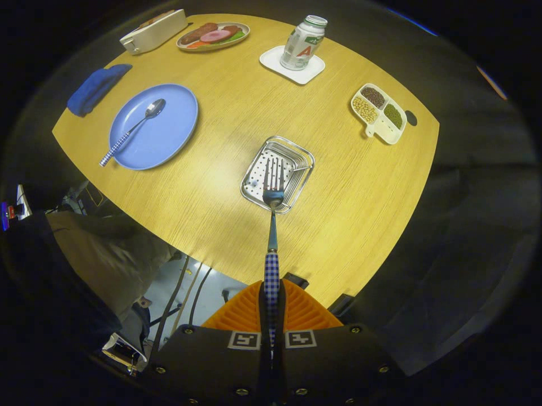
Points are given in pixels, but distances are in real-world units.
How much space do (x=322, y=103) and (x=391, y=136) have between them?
197mm

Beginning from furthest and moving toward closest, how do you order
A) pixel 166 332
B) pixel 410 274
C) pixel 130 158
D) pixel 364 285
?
pixel 166 332, pixel 364 285, pixel 410 274, pixel 130 158

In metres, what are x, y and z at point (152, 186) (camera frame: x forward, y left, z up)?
(0.305, 0.228, 0.038)

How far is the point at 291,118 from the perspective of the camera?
334mm

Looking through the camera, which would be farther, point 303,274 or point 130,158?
point 303,274

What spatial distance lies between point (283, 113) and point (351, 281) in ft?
1.560

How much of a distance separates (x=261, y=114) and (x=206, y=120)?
0.108 metres

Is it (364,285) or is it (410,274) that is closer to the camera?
(410,274)

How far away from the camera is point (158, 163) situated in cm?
27.8

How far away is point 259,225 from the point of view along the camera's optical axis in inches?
13.66

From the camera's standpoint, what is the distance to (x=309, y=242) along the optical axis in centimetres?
36.7

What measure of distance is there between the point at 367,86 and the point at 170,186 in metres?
0.536

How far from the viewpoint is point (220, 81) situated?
0.992 ft

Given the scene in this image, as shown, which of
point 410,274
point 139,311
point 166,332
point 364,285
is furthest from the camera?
point 166,332

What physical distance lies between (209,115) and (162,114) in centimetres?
10.1

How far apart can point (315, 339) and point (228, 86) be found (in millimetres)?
441

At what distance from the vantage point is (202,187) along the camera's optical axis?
32.3 cm

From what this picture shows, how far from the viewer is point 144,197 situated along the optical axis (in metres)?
0.304

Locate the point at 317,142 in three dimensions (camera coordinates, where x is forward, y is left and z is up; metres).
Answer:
(0.347, -0.092, 0.141)

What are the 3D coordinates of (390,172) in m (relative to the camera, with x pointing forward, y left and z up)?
(0.383, -0.293, 0.091)

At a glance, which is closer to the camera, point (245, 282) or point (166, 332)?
point (245, 282)

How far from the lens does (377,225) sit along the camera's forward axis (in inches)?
15.44

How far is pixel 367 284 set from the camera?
1.350 ft
